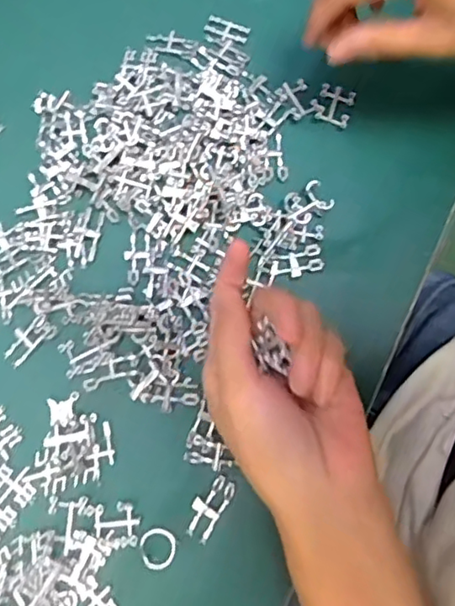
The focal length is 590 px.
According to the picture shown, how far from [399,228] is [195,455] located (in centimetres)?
18.6

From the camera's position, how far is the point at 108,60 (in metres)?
0.381

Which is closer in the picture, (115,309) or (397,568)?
(397,568)

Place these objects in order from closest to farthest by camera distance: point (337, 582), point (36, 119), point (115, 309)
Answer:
point (337, 582)
point (115, 309)
point (36, 119)

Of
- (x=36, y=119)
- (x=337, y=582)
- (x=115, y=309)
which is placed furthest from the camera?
(x=36, y=119)

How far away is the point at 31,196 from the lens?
366 millimetres

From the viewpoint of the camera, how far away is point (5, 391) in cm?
35.0

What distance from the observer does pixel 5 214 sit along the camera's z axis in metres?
0.365

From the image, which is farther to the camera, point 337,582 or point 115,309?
point 115,309

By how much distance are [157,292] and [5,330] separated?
0.093 metres

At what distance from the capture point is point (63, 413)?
0.344 metres

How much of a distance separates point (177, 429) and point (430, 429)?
0.595 feet

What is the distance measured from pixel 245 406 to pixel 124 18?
28.3 cm

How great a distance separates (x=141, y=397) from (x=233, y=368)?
93 millimetres

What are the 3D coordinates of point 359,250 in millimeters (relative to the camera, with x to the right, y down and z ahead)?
(82, -33, 364)

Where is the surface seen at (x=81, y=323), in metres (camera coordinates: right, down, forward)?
(-0.086, 0.011, 0.351)

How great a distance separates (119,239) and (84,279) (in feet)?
0.104

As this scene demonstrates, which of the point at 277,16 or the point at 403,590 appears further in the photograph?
the point at 277,16

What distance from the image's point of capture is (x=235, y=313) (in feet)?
0.932

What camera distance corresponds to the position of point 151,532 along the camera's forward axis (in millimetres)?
335

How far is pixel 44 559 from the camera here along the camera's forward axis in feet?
1.079

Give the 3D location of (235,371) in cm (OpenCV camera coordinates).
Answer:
(0.3, 3.0, 26.8)

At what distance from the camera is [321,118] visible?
37.4 cm
